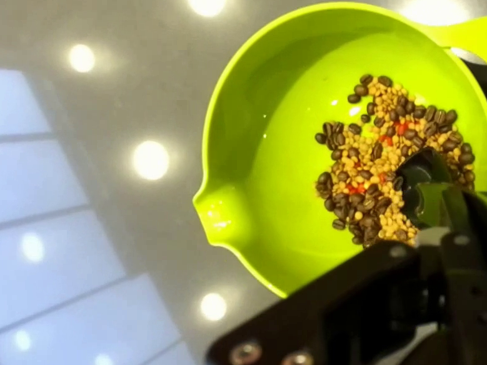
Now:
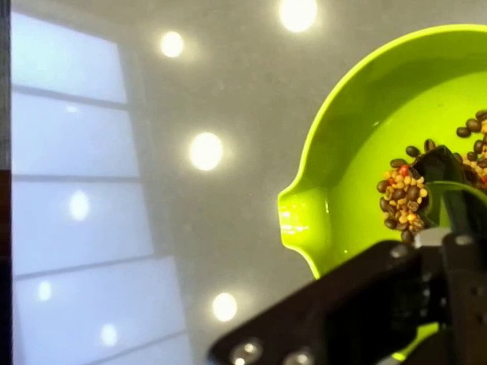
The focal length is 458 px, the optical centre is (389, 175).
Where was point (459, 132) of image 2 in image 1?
[350, 99]
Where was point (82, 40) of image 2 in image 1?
out of view
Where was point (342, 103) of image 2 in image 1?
[227, 100]
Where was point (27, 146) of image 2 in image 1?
out of view
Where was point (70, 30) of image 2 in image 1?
out of view
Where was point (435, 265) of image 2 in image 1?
on the gripper
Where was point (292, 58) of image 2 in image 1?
[179, 62]
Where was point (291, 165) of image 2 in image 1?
hidden
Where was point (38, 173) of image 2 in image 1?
out of view
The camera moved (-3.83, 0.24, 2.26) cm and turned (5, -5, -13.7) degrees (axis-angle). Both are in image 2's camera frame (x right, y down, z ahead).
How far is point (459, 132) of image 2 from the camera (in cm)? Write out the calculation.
Same point in image 1: (350, 99)
Lens distortion: small
With the camera's turn undone = (350, 99) rotated by (-5, 5, 13.7) degrees = (404, 137)
Disparity in x = 404 - 459 = -55 px
Pixels from centre = 404 - 389 = 15 px
Depth = (focal length * move right - pixels from centre * move ahead) / disparity = (458 * (-3.83) - 15 * 2.26) / (-55) = (-1754.14 - 33.9) / (-55) = -1788.04 / (-55) = 32.5 cm
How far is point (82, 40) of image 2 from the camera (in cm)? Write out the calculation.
Same point in image 1: out of view, so can't triangulate
Estimated depth ~ 51.9 cm
